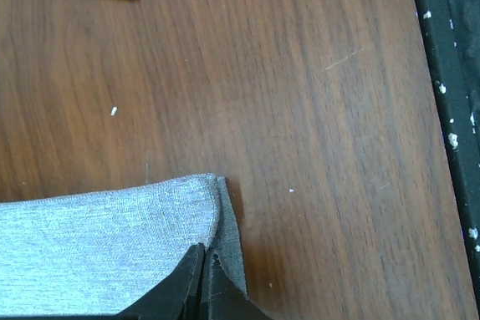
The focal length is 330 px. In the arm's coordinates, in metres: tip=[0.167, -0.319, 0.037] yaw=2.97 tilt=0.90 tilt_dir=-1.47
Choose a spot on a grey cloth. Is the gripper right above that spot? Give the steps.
Grey cloth: at (85, 253)
Where the gripper would land: (223, 248)
Offset right in the image ≈ -0.074 m
Offset up in the image ≈ -0.004 m
Image right, in the arm's axes = (cos(yaw), sin(yaw)) = (cos(2.97), sin(2.97)) = (-0.985, 0.171)
Image up, in the arm's axes = (-sin(yaw), cos(yaw)) = (-0.171, -0.985)
Move = offset right × image right + offset up × image up = -0.074 × (-0.985, 0.171) + (-0.004) × (-0.171, -0.985) = (0.074, -0.009) m
New position = tip + move = (0.167, -0.319) + (0.074, -0.009) = (0.241, -0.328) m
Distance to move = √(0.074² + (-0.009)²) = 0.075 m
Lined up (within 0.02 m)? 0.075 ≥ 0.02, so no
